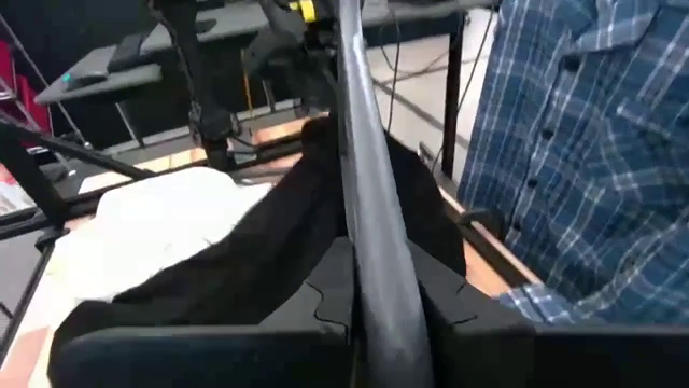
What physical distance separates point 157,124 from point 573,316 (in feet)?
10.18

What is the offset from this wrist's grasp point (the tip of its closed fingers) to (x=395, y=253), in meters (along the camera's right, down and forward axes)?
(0.003, -0.004, -0.026)

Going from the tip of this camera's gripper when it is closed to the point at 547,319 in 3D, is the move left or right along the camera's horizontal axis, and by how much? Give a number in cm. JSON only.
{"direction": "right", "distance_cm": 24.3}

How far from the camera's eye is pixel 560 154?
1.885ft

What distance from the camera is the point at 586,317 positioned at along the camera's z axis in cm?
46.6

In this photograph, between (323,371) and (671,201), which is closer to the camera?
(323,371)

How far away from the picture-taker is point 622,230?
51.6 cm

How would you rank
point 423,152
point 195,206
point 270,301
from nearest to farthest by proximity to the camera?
point 270,301 → point 195,206 → point 423,152

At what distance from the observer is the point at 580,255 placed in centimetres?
58.5

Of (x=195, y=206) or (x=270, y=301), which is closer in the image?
(x=270, y=301)

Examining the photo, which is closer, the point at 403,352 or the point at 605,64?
the point at 403,352

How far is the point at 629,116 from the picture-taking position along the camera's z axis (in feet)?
1.47

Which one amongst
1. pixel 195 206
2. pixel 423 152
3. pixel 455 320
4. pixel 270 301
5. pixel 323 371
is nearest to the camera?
pixel 323 371

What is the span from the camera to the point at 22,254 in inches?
28.72

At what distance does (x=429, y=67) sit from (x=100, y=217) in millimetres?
3350

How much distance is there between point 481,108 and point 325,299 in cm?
72.3

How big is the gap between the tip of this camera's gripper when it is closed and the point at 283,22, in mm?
368

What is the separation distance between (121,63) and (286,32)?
984mm

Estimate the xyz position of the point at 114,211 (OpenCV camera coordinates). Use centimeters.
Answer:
(-42.9, 3.3, 65.2)

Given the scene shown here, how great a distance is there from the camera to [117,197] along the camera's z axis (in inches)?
26.68

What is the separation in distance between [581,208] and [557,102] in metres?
0.18

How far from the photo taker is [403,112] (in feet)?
8.78

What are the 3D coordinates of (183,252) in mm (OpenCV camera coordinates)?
(-277, 103, 610)

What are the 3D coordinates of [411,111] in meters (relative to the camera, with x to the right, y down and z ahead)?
(0.548, -0.639, 2.675)

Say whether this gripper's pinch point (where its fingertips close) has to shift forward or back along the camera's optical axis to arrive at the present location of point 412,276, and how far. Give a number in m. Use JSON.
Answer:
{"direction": "back", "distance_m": 0.033}

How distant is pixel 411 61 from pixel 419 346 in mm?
3815

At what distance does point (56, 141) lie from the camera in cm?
67.4
